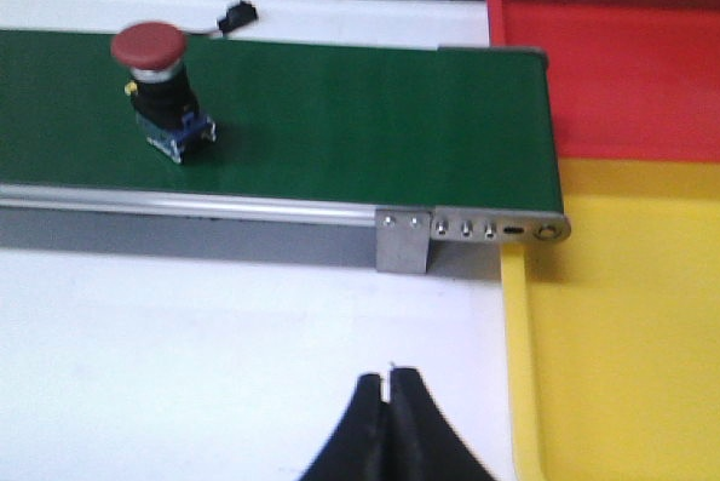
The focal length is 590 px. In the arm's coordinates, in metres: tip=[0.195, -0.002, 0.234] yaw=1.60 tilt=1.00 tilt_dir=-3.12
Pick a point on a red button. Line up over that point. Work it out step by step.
Red button: pixel (161, 90)
Spot straight below the gripper: below the picture
Gap right in the picture ~ -0.125 m
Gap up in the picture ~ 0.230 m
Picture right, in the arm's axes = (cos(yaw), sin(yaw)) = (cos(1.60), sin(1.60)) = (-0.029, 1.000)
Picture up, in the arm's axes = (-sin(yaw), cos(yaw)) = (-1.000, -0.029)
Move = gap right * picture right + gap up * picture up = -0.125 * (-0.029, 1.000) + 0.230 * (-1.000, -0.029) = (-0.226, -0.132) m
Goal = tip + move = (0.195, -0.002) + (-0.226, -0.132) = (-0.031, -0.134) m
Distance to move = sqrt((-0.226)**2 + (-0.132)**2) = 0.262 m
Lined up to begin with (within 0.02 m)? 0.262 >= 0.02, so no
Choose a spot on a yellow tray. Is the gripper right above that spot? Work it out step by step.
Yellow tray: pixel (654, 379)
Spot straight below the gripper: below the picture
Gap right in the picture ~ 0.153 m
Gap up in the picture ~ 0.107 m
Picture right, in the arm's axes = (cos(yaw), sin(yaw)) = (cos(1.60), sin(1.60)) = (-0.029, 1.000)
Picture up, in the arm's axes = (-sin(yaw), cos(yaw)) = (-1.000, -0.029)
Move = gap right * picture right + gap up * picture up = 0.153 * (-0.029, 1.000) + 0.107 * (-1.000, -0.029) = (-0.111, 0.150) m
Goal = tip + move = (0.195, -0.002) + (-0.111, 0.150) = (0.084, 0.148) m
Distance to move = sqrt((-0.111)**2 + 0.150**2) = 0.187 m
Lined up (within 0.02 m)? 0.187 >= 0.02, so no
